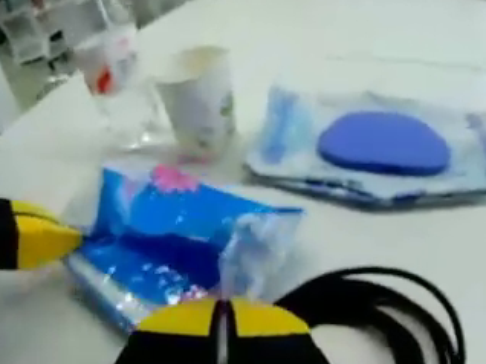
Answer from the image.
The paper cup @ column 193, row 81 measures 53 millimeters across.
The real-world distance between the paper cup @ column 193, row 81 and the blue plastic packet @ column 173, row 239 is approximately 111 millimeters.
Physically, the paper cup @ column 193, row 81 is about 98 millimeters in length.
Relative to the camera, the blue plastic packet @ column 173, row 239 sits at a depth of 171 millimeters.
